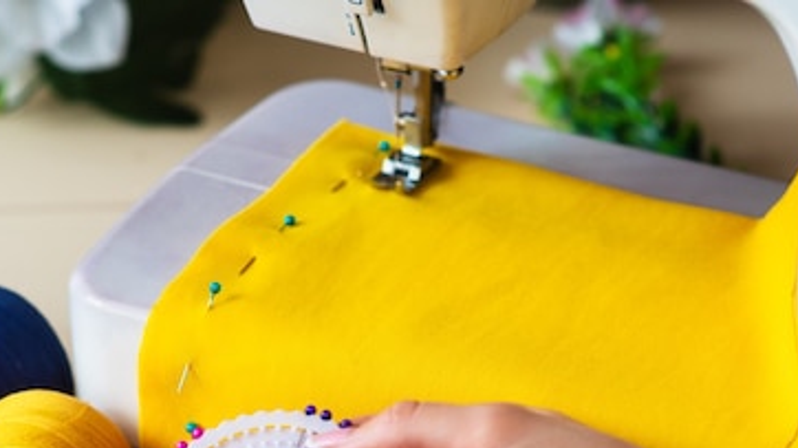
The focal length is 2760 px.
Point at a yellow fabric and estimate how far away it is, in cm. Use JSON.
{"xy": [490, 316], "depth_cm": 86.3}
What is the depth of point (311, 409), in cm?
85.3
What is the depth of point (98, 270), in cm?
89.3
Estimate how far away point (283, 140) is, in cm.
96.8
